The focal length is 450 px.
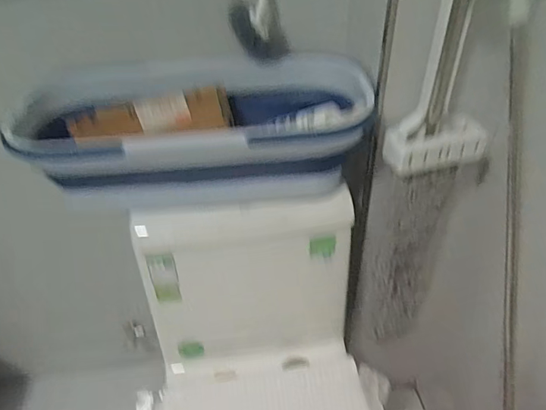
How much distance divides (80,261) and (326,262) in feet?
3.67

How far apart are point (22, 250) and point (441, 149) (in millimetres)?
1276

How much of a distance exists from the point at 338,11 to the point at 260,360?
2.167 feet

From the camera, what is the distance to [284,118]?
70.6cm

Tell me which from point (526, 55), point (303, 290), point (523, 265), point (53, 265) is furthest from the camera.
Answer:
point (53, 265)

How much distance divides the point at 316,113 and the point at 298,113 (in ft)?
0.11

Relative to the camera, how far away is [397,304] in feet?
2.98

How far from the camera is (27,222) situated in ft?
4.55

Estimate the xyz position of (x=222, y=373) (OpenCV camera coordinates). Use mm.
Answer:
(-96, 321, 851)

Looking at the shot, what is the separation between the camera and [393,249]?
0.79m

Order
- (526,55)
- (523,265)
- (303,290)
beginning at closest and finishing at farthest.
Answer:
(526,55), (523,265), (303,290)

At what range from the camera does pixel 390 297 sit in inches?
34.94

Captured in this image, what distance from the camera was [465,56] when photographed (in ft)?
2.29

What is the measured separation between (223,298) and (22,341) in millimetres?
959

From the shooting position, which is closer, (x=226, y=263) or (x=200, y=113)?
(x=200, y=113)

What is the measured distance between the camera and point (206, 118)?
667 millimetres

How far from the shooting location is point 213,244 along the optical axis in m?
0.74

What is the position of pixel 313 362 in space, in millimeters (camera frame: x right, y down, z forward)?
(79, 305, 874)

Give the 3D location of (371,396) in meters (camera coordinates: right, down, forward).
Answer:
(0.171, 0.334, 0.785)

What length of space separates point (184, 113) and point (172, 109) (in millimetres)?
18

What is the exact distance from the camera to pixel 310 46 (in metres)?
0.79

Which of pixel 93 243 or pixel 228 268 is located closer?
pixel 228 268

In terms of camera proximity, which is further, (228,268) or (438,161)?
(228,268)
